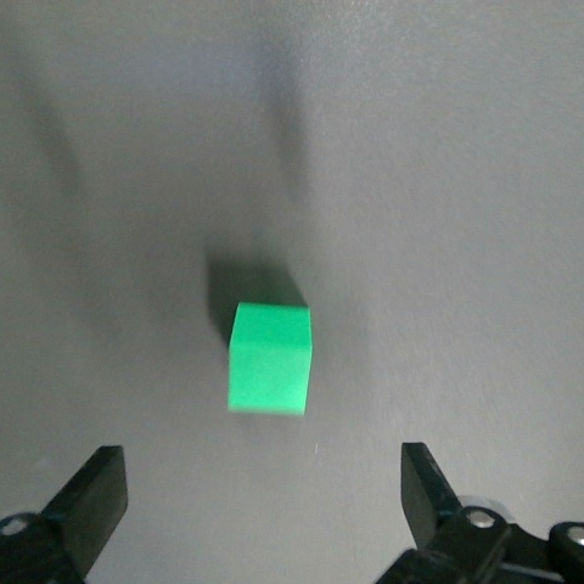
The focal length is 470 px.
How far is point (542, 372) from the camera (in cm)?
24.1
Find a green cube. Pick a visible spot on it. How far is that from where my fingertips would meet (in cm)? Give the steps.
Where the fingertips would meet: at (264, 475), depth ≈ 16.4 cm
Green cube: at (270, 347), depth ≈ 19.7 cm
Ahead = object depth - fingertip depth = 19.7 - 16.4 = 3.3 cm
Right of the fingertips ≈ 0.0 cm
Down from the fingertips ≈ -4.1 cm
Total distance = √(ahead² + right² + down²) = √(3.3² + 0.0² + (-4.1)²) = 5.3 cm
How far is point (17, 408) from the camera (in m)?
0.251
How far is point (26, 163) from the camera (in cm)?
19.0
